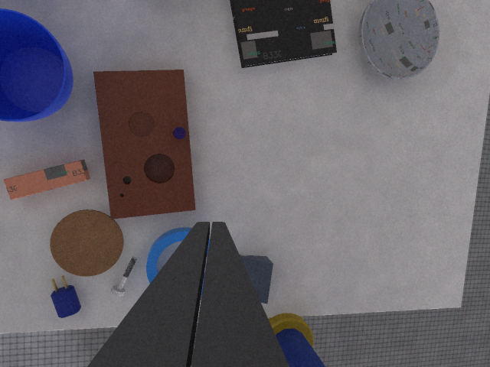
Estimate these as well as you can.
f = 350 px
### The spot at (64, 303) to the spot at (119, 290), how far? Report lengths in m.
0.070

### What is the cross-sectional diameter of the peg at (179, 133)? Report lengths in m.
0.015

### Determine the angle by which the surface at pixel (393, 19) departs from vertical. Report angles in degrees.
88

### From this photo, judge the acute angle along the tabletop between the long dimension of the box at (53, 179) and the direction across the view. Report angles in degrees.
14

